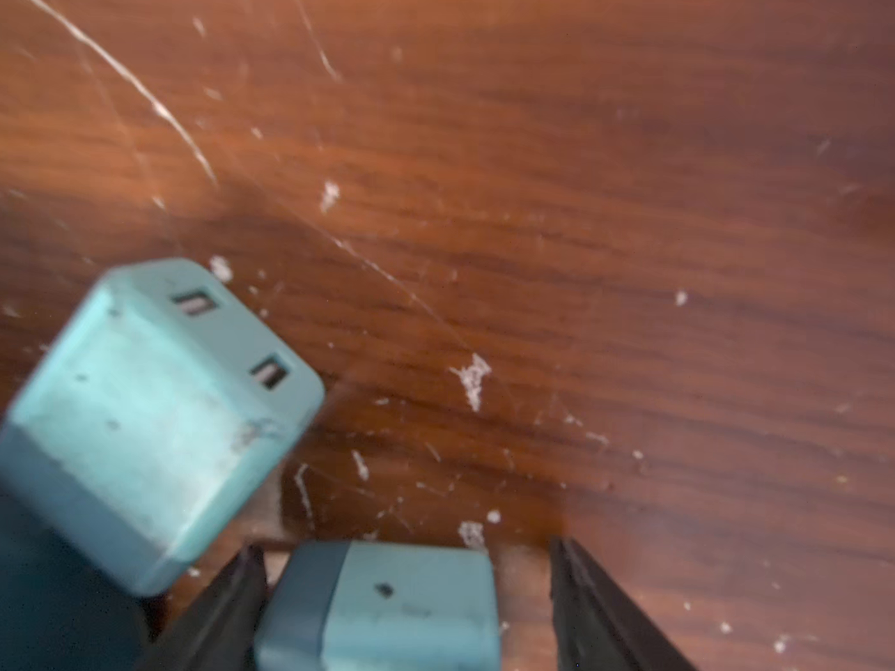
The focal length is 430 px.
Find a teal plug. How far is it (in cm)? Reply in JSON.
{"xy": [169, 400], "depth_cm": 6.7}
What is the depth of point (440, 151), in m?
0.083
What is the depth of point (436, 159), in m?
0.083
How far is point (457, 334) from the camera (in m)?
0.091
